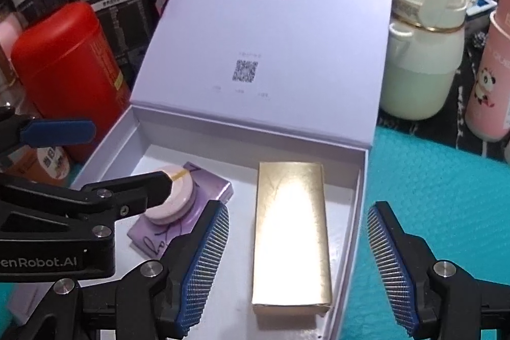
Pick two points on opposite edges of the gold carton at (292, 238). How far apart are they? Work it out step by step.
Real size ≈ 4.3 cm
Endpoints: (255, 238), (328, 238)
Size in the image = 328 - 255 = 73 px
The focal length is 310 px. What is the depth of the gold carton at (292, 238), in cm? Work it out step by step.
Distance = focal length × real size / size in the image = 310 × 4.3 / 73 = 18.3 cm
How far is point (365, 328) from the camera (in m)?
0.186
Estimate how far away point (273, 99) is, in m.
0.248
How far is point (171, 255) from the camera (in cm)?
8.5
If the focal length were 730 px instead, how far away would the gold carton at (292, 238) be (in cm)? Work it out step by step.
Distance = focal length × real size / size in the image = 730 × 4.3 / 73 = 43.0 cm
